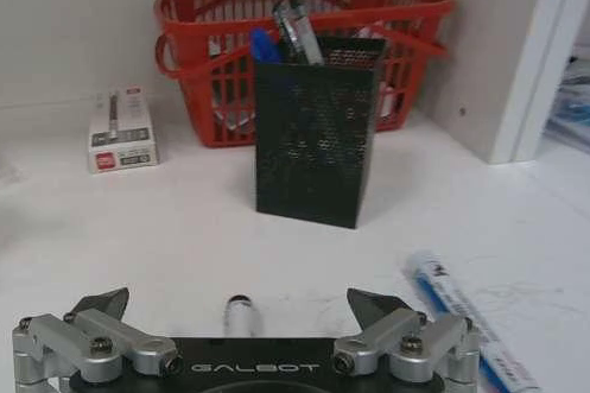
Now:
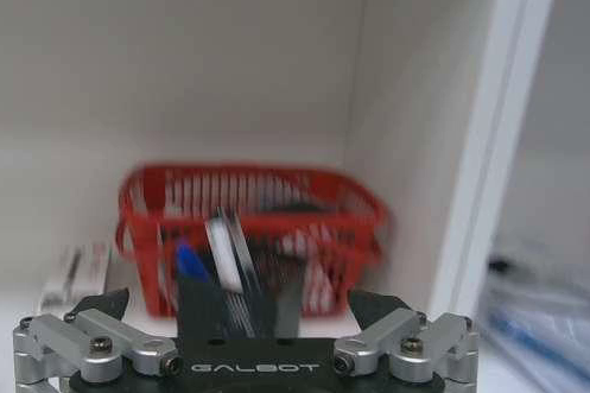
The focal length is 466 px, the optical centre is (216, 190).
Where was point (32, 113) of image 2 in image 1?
out of view
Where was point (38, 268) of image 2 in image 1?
[74, 121]
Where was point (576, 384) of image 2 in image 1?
out of view
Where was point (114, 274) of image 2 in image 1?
[154, 117]
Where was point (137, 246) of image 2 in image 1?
[186, 66]
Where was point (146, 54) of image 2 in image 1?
out of view
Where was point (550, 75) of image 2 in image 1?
out of view
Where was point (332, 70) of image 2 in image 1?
out of view
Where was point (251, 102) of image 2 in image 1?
out of view
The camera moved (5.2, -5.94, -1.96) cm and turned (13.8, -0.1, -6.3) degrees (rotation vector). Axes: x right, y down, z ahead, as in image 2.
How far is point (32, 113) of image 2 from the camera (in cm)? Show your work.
Match in image 1: out of view, so can't triangulate
Estimated depth: about 53.0 cm
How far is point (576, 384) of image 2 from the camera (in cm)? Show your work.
Match in image 1: out of view, so can't triangulate
Estimated depth: about 35.9 cm
